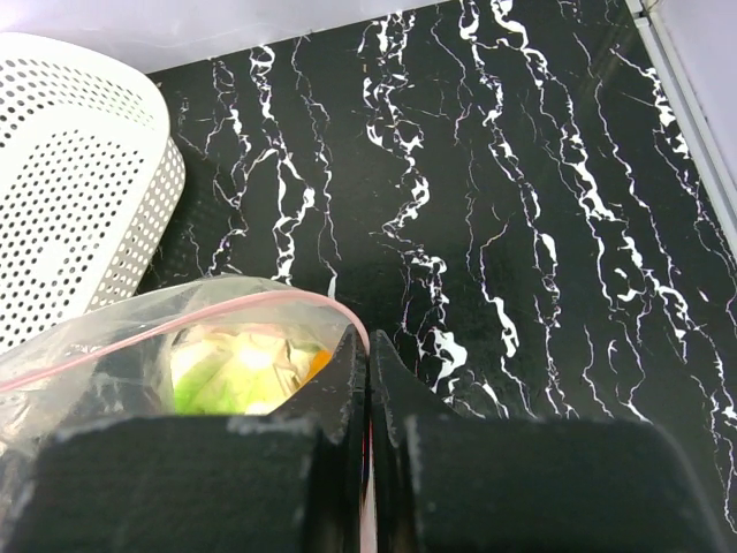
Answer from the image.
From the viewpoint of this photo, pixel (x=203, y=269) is 17 in away.
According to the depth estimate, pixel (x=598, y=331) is 15 in from the camera.
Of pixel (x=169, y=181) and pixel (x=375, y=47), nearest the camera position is pixel (x=169, y=181).
